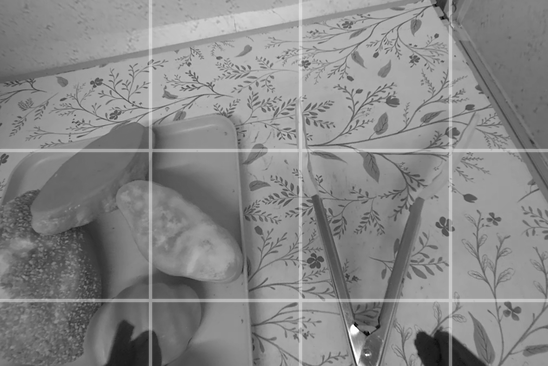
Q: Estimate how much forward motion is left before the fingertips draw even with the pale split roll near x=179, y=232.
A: 14.0 centimeters.
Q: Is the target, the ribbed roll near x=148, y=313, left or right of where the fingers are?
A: Hmm, left.
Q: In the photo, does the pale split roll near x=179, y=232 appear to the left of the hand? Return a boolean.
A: true
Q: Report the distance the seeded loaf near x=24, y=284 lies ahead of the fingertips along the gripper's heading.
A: Close to 10.7 centimeters.
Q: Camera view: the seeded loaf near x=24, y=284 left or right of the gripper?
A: Left for the seeded loaf near x=24, y=284.
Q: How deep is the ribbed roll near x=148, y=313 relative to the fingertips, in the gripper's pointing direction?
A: Something like 8.9 centimeters.
